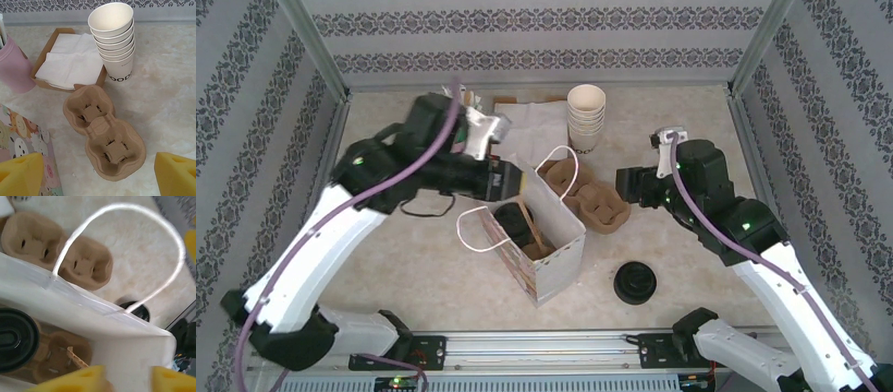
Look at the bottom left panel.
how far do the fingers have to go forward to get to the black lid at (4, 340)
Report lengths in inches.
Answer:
5.2 in ahead.
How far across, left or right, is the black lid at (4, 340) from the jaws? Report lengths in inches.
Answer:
6.4 in left, more or less.
